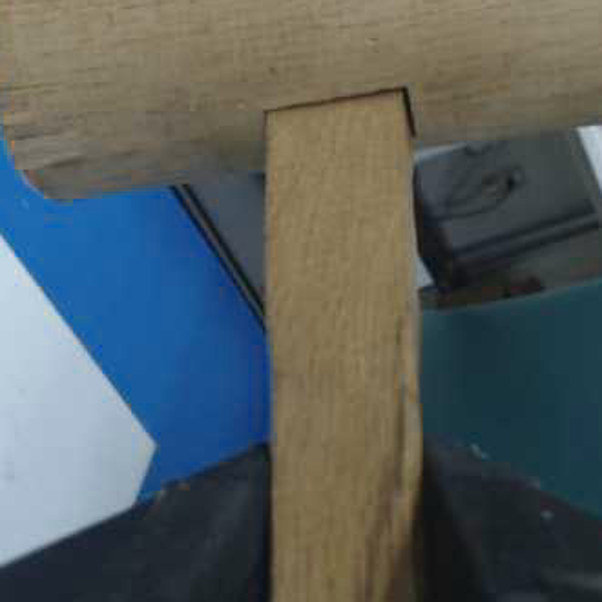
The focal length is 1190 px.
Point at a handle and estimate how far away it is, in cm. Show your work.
Location: (343, 329)
Edge pixels: (270, 452), (420, 450)
Size in pixels = sqrt((420 - 270)^2 + (452 - 450)^2) = 150 px
True size: about 1.8 cm
Distance = focal length * true size / size in pixels = 1190 * 1.8 / 150 = 14.3 cm
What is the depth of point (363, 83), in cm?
15.3
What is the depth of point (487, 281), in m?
2.135
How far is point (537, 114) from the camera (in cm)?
15.6
